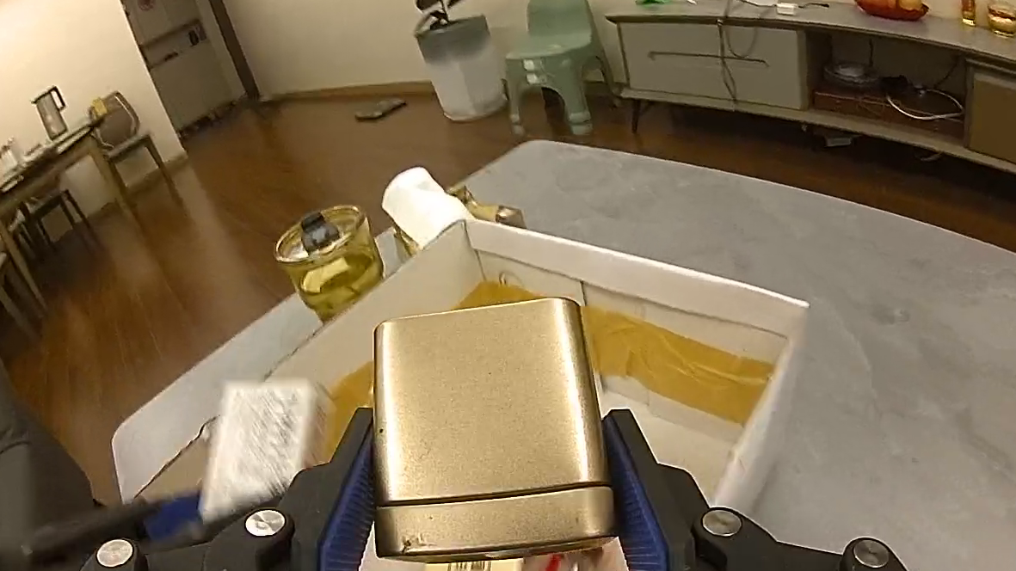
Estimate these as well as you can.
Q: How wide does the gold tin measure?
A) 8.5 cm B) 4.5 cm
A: B
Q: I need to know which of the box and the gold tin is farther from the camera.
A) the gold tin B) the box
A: B
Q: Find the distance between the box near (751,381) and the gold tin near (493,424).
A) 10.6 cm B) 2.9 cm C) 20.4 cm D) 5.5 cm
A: C
